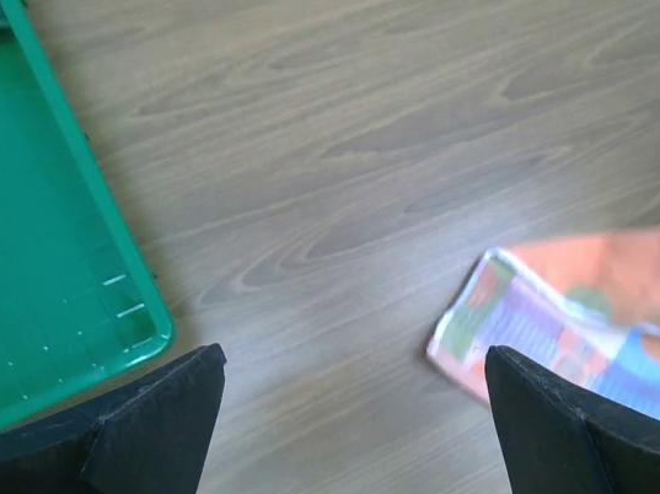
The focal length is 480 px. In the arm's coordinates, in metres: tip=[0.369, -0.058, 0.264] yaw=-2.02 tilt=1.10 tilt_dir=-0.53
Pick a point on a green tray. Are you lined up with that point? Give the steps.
Green tray: pixel (70, 307)
Where the gripper would land if it went straight down: (320, 383)
Gap right in the picture ≈ -0.193 m
Gap up in the picture ≈ 0.057 m
Picture right, in the arm's axes = (cos(yaw), sin(yaw)) = (cos(-2.02), sin(-2.02)) = (-0.434, -0.901)
Picture up, in the arm's axes = (-sin(yaw), cos(yaw)) = (0.901, -0.434)
Move = gap right · picture right + gap up · picture up = -0.193 · (-0.434, -0.901) + 0.057 · (0.901, -0.434) = (0.135, 0.149) m
New position = tip + move = (0.369, -0.058) + (0.135, 0.149) = (0.504, 0.091) m
Distance to move = √(0.135² + 0.149²) = 0.201 m
Lined up (within 0.02 m)? 0.201 ≥ 0.02, so no
